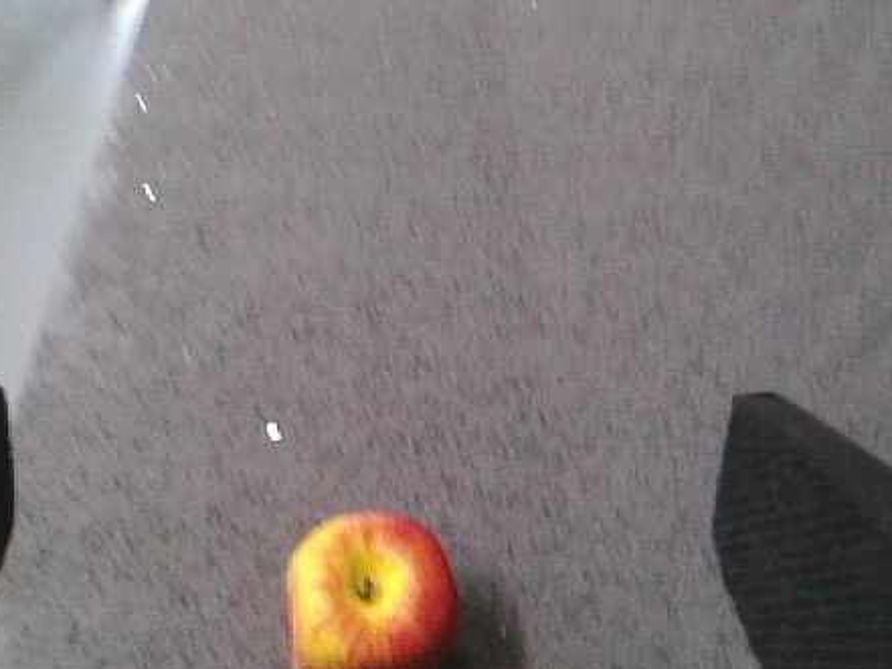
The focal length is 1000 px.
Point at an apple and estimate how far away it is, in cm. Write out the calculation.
Position in the image: (369, 577)
Opposite edges: (288, 611), (456, 611)
Size in pixels = 456 - 288 = 168 px
Real size ≈ 6.3 cm
Depth = focal length · real size / size in pixels = 1000 · 6.3 / 168 = 37.5 cm
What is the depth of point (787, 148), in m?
0.65
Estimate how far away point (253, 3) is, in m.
0.76
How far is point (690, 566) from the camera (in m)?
0.46
